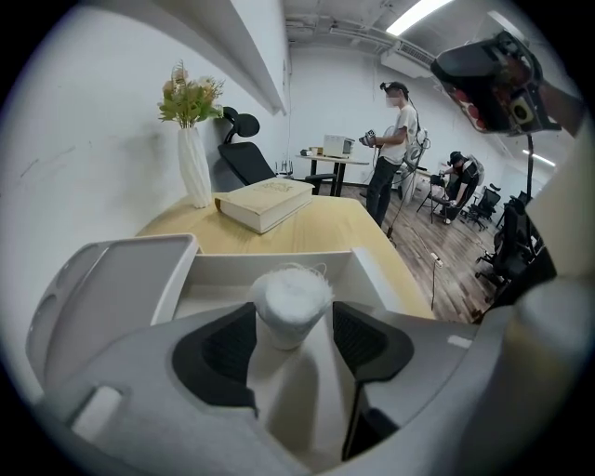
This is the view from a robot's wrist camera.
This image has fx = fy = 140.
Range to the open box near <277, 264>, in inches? 6 in.
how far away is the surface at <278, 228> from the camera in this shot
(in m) 0.30 m.
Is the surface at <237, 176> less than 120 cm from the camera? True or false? True.
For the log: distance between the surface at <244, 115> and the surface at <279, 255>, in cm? 89 cm.
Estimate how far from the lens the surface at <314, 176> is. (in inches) 43 in.
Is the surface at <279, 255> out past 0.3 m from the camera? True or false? False.
